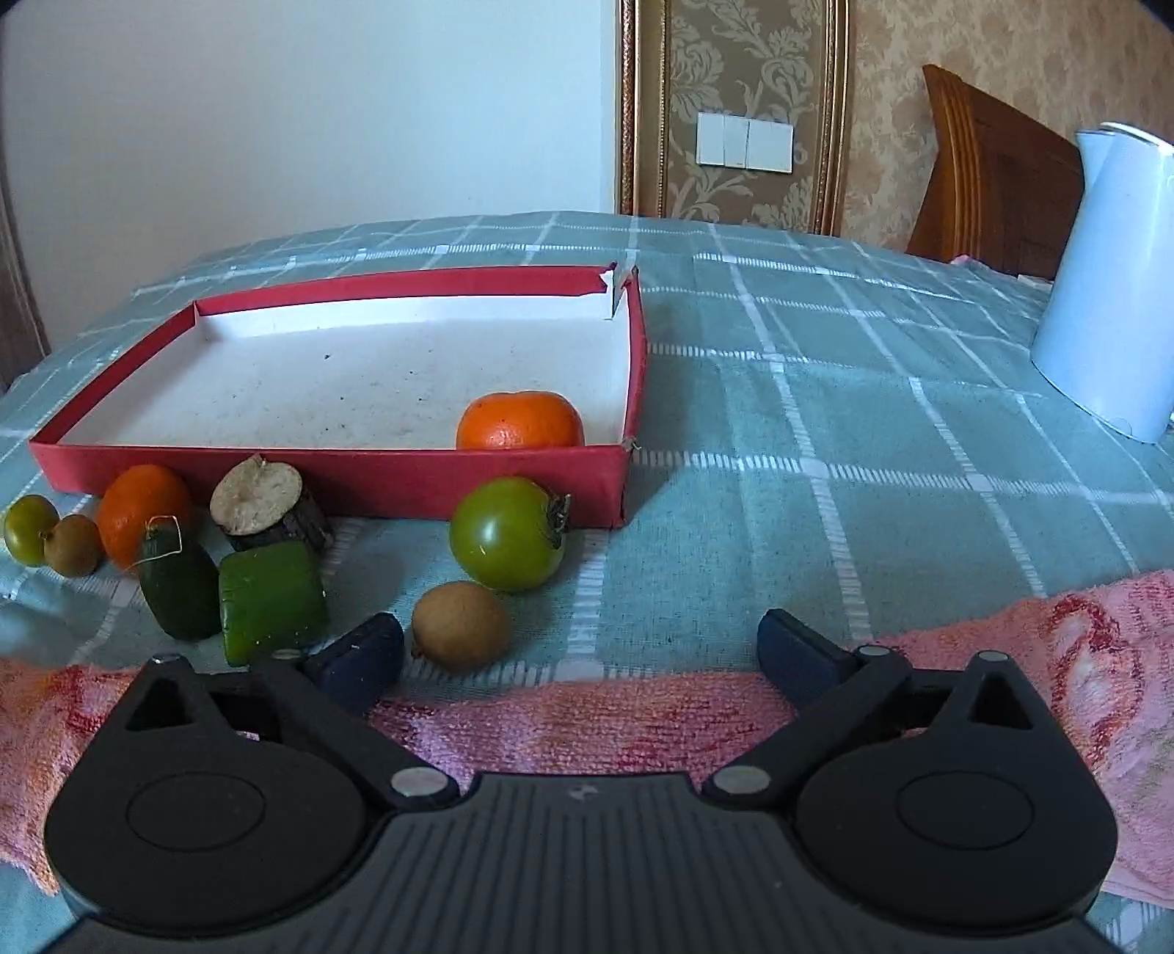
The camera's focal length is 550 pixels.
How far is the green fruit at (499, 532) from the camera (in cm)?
16.3
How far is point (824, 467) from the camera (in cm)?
21.8
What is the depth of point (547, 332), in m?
0.311
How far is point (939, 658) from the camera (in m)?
0.129
